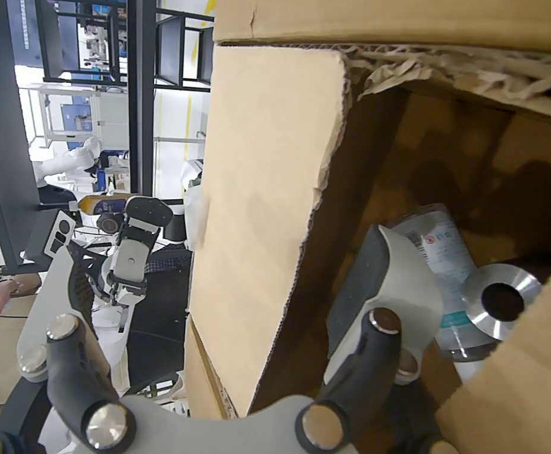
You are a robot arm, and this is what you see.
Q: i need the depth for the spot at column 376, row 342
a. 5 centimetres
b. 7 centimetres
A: b
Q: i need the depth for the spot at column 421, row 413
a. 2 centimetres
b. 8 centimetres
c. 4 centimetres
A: b
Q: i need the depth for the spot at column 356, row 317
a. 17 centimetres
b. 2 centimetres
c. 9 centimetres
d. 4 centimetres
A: c
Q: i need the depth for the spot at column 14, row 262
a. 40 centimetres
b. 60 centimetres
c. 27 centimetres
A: b
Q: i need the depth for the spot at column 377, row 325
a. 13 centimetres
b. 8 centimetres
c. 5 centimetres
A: b
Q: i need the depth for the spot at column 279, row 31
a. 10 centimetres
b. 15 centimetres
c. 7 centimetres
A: a
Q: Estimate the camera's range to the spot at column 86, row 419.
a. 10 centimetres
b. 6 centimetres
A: b
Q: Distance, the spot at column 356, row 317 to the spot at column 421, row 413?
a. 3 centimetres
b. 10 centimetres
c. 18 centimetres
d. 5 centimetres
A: a
